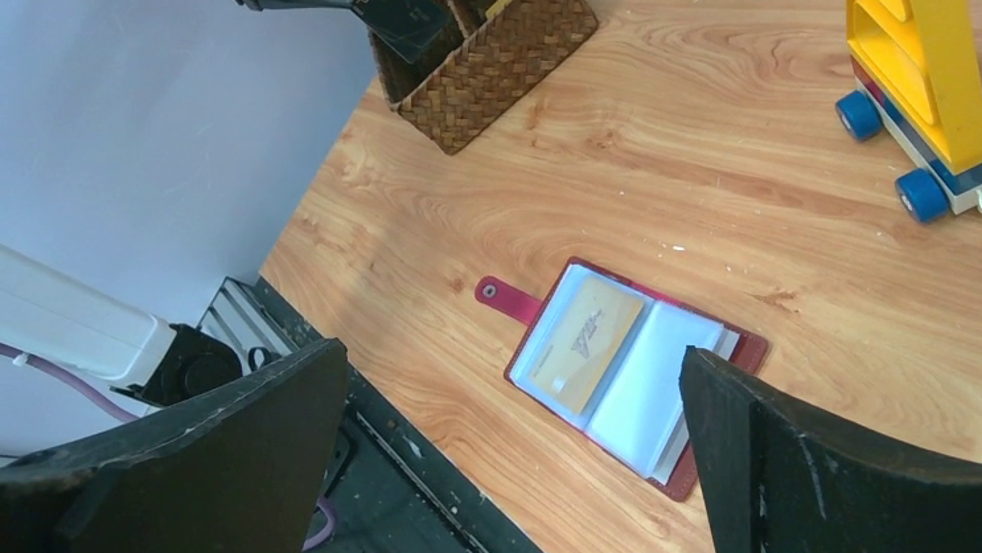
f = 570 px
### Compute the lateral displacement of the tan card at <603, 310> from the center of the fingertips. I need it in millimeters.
right 52 millimetres

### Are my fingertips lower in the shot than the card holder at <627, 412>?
no

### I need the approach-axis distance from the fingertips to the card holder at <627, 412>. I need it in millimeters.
79 millimetres

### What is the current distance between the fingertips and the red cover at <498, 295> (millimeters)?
305 millimetres

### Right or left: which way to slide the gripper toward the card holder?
right

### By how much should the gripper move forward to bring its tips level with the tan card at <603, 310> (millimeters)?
150 millimetres

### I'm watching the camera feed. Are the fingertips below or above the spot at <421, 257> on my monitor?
below

